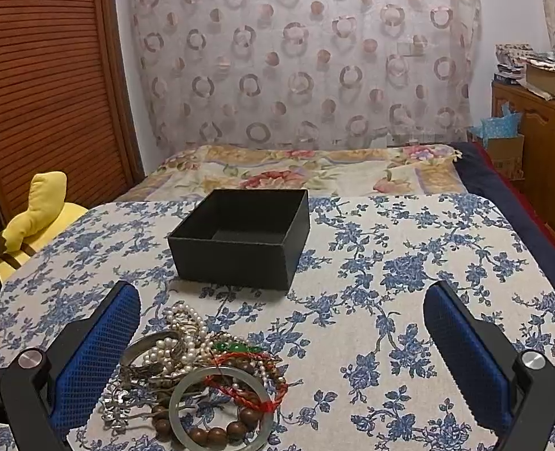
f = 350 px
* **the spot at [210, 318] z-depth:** 33 centimetres
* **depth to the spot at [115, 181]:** 138 centimetres
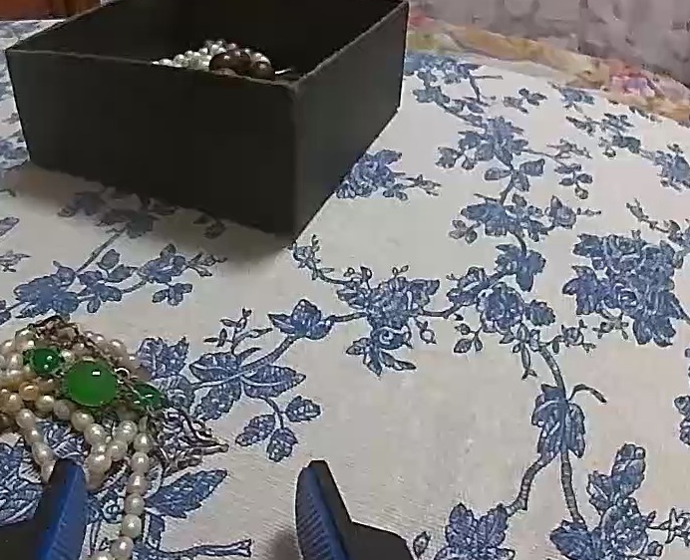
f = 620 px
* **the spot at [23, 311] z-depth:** 17 centimetres
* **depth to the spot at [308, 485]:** 11 centimetres
